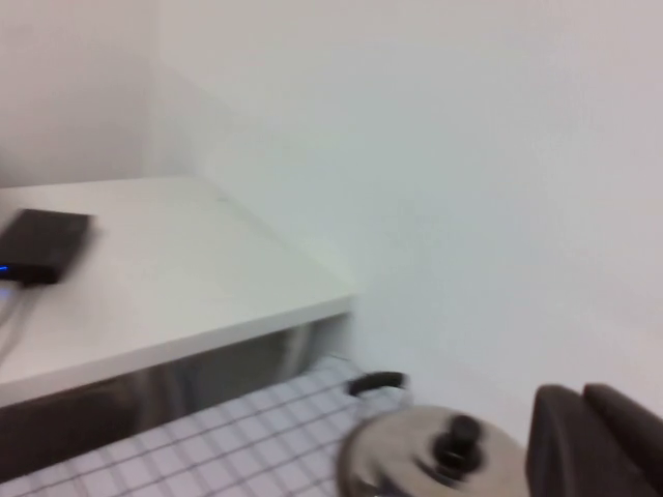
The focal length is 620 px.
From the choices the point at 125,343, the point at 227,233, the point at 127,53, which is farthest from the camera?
the point at 127,53

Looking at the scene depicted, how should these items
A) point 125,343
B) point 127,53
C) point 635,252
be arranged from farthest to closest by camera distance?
1. point 127,53
2. point 125,343
3. point 635,252

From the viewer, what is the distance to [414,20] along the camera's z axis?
818 millimetres

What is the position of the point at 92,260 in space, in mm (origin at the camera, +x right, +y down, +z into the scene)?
(-349, 7, 951)

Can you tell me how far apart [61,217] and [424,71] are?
607mm

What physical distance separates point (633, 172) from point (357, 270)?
1.523ft

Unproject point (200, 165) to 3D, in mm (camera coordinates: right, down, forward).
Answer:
(-265, -196, 1353)

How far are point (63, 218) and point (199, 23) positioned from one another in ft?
1.676

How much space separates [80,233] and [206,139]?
0.426m

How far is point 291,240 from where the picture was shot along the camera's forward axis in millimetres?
1128

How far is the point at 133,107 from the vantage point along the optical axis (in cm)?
144.8

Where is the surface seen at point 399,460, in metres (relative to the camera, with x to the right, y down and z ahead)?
(0.072, 0.194, 0.593)

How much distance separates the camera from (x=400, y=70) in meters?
0.855

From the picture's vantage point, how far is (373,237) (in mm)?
963

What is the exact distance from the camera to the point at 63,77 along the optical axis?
1.320 metres

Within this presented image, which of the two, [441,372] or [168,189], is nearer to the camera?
[441,372]

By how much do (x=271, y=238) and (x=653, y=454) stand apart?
105.0cm

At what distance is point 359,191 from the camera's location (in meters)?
0.965

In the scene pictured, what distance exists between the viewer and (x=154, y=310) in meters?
0.862

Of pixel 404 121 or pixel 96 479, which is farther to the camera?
pixel 404 121

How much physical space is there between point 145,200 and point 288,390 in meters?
0.544

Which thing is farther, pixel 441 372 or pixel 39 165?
pixel 39 165

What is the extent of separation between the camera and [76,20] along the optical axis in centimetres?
127.7
